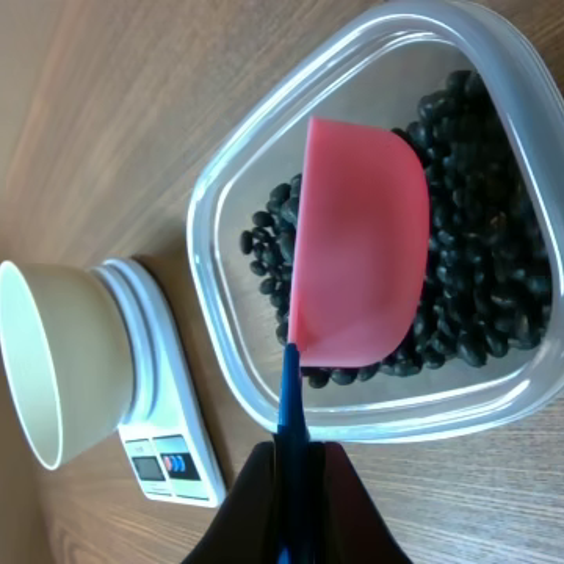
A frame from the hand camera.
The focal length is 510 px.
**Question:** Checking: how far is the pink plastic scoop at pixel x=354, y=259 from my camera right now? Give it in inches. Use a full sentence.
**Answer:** From where the picture was taken, the pink plastic scoop at pixel x=354, y=259 is about 5.0 in away.

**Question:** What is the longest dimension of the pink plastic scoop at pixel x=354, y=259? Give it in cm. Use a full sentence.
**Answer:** The estimated length of the pink plastic scoop at pixel x=354, y=259 is 6.6 cm.

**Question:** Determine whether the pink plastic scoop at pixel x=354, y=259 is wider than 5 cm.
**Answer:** No.

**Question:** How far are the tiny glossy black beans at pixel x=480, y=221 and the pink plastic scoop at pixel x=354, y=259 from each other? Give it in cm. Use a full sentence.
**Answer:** The estimated distance from the pink plastic scoop at pixel x=354, y=259 to the tiny glossy black beans at pixel x=480, y=221 is 4.8 cm.

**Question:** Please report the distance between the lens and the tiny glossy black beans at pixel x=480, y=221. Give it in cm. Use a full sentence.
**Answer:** From where the picture was taken, the tiny glossy black beans at pixel x=480, y=221 is about 15.0 cm away.

